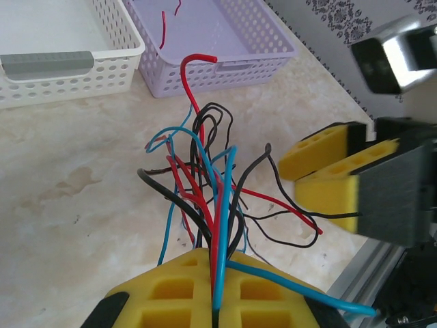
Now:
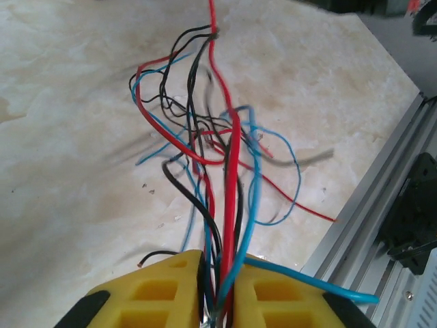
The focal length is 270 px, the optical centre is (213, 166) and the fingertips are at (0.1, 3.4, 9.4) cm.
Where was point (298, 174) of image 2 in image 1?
[302, 237]
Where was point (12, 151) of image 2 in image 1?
[91, 206]
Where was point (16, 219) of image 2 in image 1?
[88, 257]
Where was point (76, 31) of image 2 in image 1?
[140, 121]
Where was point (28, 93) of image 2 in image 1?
[105, 165]
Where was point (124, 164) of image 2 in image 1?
[165, 221]
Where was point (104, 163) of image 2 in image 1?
[151, 219]
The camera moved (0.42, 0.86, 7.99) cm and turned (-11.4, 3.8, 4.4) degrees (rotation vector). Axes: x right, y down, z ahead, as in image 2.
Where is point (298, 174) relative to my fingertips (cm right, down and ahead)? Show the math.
Match in image 1: (302, 237)
Lens distortion: small, but the shift is too small to rely on once the turn is undone
Depth ≈ 31.0 cm
Right of the camera = (x − centre x) × depth ÷ focal length = (298 − 213) × 31.0 ÷ 270 = 9.8 cm
Down from the camera = (y − centre y) × depth ÷ focal length = (174 − 166) × 31.0 ÷ 270 = 0.9 cm
Offset = (right, down, depth) − fingertips = (9.8, 0.9, 31.0) − (0.1, 3.4, 9.4) = (9.7, -2.5, 21.6) cm
Would the fingertips close on that exact spot? no
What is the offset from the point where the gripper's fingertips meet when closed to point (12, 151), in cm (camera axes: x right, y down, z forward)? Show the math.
Match in image 1: (91, 206)
Lens distortion: small
Without the rotation = (91, 206) rotated by (11.4, -3.8, -4.4) degrees = (72, 163)
Shift in x = 72 − 12 = 60 px
Pixels from centre = 72 − 213 = -141 px
Depth = (focal length × move right − pixels from centre × move ahead) ÷ shift = (270 × 0.42 − (-141) × 7.99) ÷ 60 = (113.4 − (-1126.59)) ÷ 60 = 1239.99 ÷ 60 = 20.7 cm
Right of the camera ≈ -15.7 cm
Down from the camera ≈ -1.1 cm
Offset = (right, down, depth) − fingertips = (-15.7, -1.1, 20.7) − (0.1, 3.4, 9.4) = (-15.8, -4.5, 11.3) cm
Would the fingertips close on that exact spot? no
